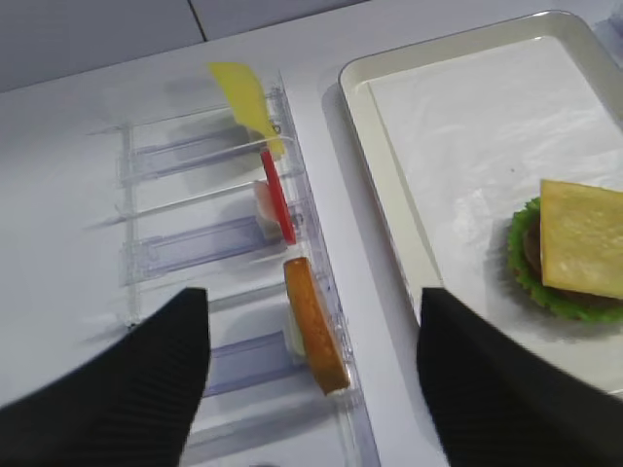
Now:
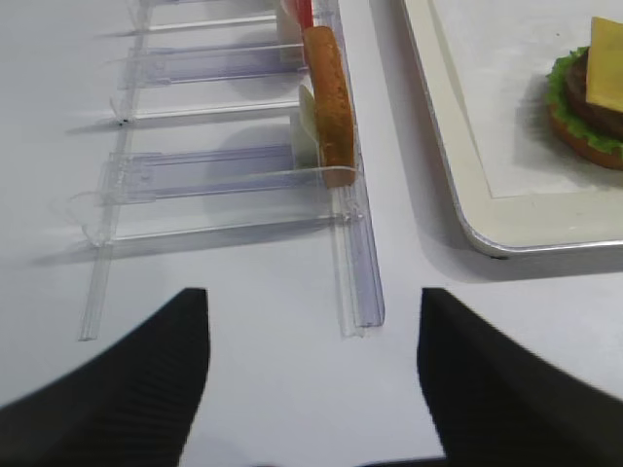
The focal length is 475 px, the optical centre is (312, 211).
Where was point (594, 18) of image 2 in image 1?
[542, 181]
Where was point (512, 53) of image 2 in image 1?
[472, 197]
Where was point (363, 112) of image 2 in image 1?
[346, 281]
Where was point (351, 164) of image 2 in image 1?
[345, 385]
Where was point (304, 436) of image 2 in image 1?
out of view
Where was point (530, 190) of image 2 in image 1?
hidden
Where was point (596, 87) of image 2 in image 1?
[549, 264]
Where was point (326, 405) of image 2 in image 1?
out of view
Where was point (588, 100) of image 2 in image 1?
[544, 282]
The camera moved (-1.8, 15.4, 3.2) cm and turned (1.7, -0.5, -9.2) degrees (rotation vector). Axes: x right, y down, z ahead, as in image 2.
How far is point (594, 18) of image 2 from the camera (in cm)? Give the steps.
Match in image 1: (542, 181)
Lens distortion: small
Without the rotation = (542, 181) rotated by (-1.7, 0.5, 9.2) degrees = (548, 233)
Parallax in y = 233 - 18 = 215 px
Pixels from centre = 233 - 211 = 22 px
Depth = (focal length · move down - pixels from centre · move ahead) / parallax = (475 · 15.4 - 22 · 3.2) / 215 = (7315 - 70.4) / 215 = 7244.6 / 215 = 33.7 cm
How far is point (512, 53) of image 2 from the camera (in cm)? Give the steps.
Match in image 1: (472, 197)
Lens distortion: small
Without the rotation = (472, 197) rotated by (-1.7, 0.5, 9.2) degrees = (476, 237)
Parallax in y = 237 - 53 = 184 px
Pixels from centre = 237 - 211 = 26 px
Depth = (focal length · move down - pixels from centre · move ahead) / parallax = (475 · 15.4 - 26 · 3.2) / 184 = (7315 - 83.2) / 184 = 7231.8 / 184 = 39.3 cm
